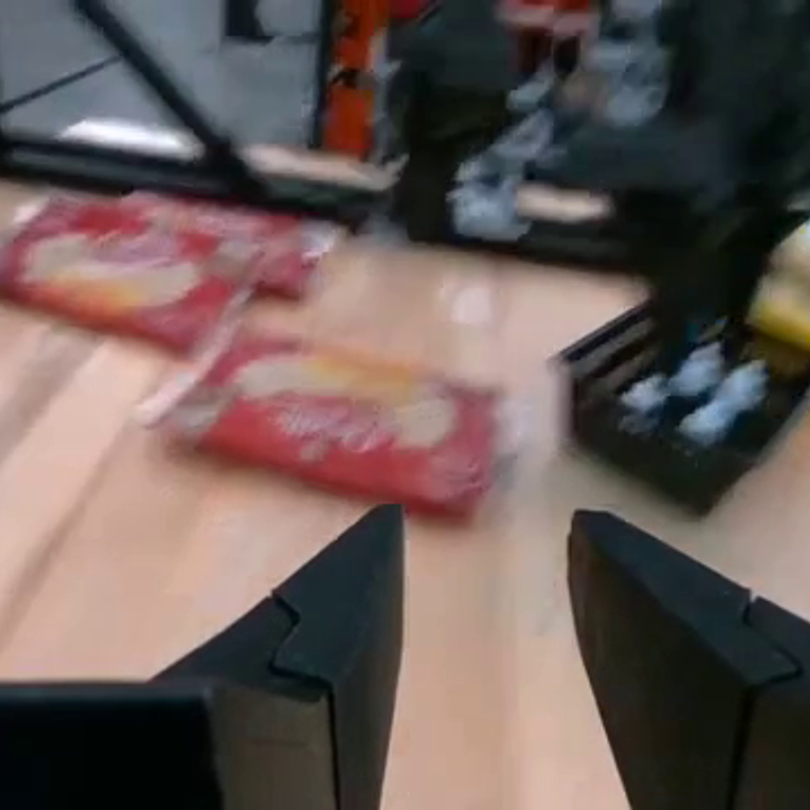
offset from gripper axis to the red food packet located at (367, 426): left by 3 cm, down by 8 cm
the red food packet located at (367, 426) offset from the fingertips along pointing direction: 24 cm
